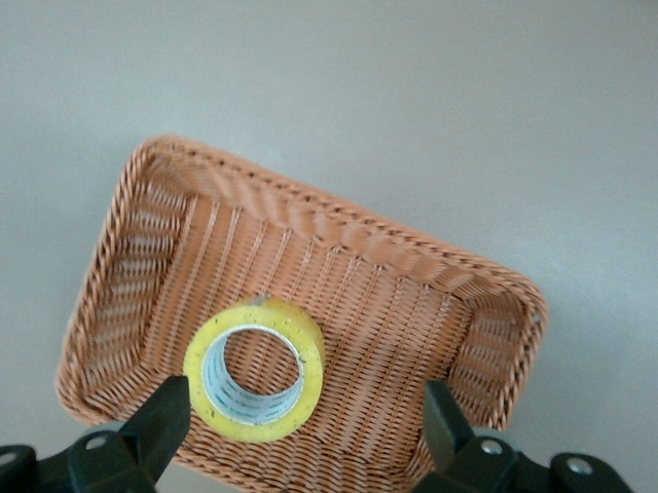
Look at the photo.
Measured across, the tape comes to 112 mm.
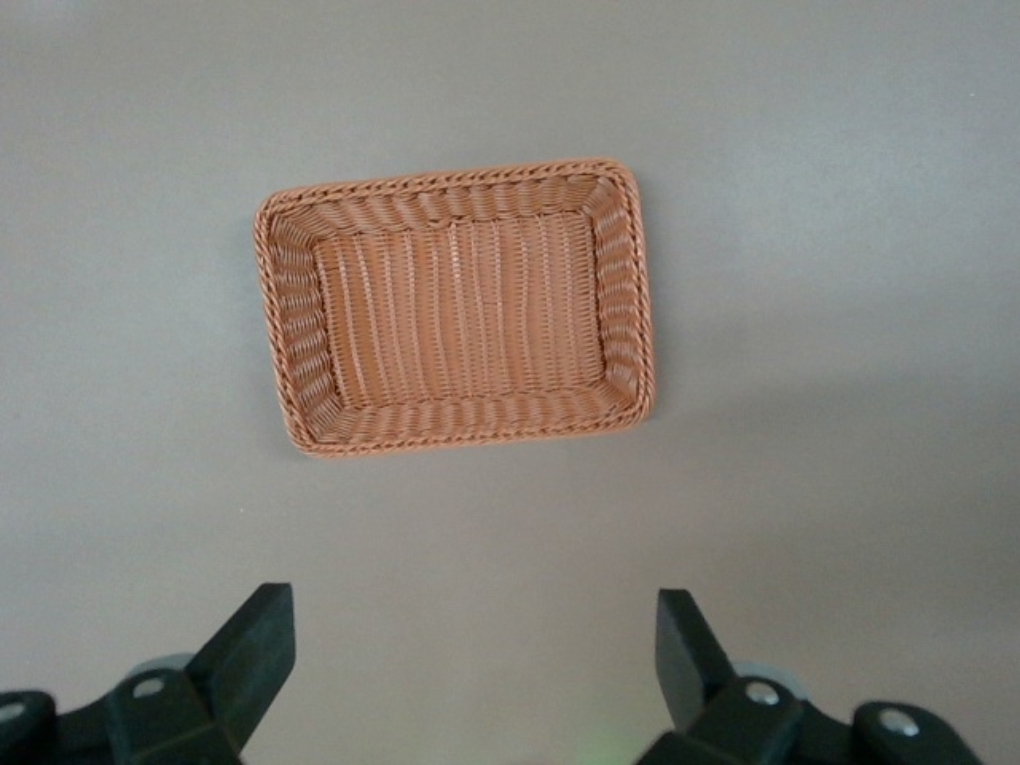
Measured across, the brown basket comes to 241 mm.
